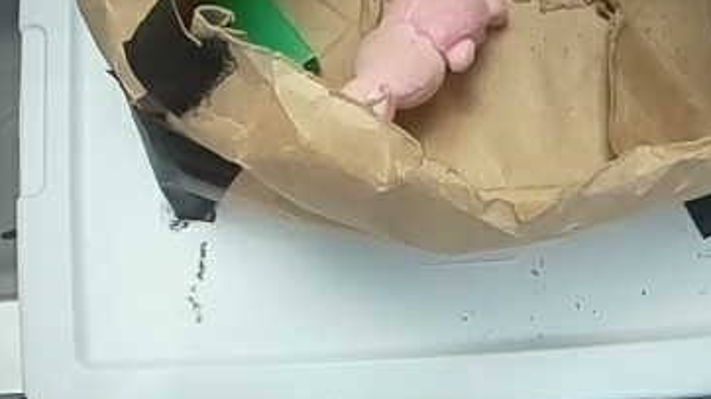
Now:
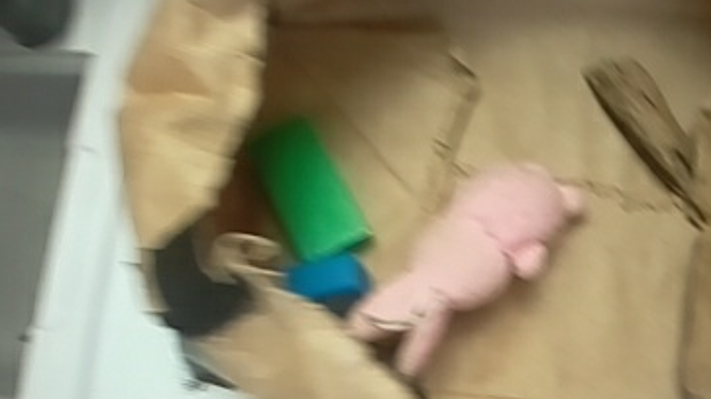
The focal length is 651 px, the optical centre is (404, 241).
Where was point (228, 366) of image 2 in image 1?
[208, 136]
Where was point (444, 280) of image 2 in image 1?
[388, 76]
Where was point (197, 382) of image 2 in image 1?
[180, 220]
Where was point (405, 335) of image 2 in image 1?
hidden
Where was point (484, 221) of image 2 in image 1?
[416, 22]
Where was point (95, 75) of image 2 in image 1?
out of view
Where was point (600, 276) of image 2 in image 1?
[526, 71]
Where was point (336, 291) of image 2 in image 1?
hidden
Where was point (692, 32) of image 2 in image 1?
out of view
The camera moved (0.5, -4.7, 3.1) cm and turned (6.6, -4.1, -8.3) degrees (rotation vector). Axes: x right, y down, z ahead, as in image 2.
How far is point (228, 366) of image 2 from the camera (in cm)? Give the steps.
Match in image 1: (208, 136)
Lens distortion: small
With the camera's turn undone = (208, 136) rotated by (-6.6, 4.1, 8.3) degrees = (271, 190)
Parallax in y = 190 − 366 = -176 px
Pixels from centre = 190 − 241 = -51 px
Depth = (focal length × move down − pixels from centre × move ahead) / parallax = (651 × (-4.7) − (-51) × 3.1) / (-176) = (-3059.7 − (-158.1)) / (-176) = -2901.6 / (-176) = 16.5 cm
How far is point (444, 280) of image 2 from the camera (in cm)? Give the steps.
Match in image 1: (388, 76)
Lens distortion: small
With the camera's turn undone = (388, 76) rotated by (-6.6, 4.1, 8.3) degrees = (453, 156)
Parallax in y = 156 − 280 = -124 px
Pixels from centre = 156 − 241 = -85 px
Depth = (focal length × move down − pixels from centre × move ahead) / parallax = (651 × (-4.7) − (-85) × 3.1) / (-124) = (-3059.7 − (-263.5)) / (-124) = -2796.2 / (-124) = 22.5 cm
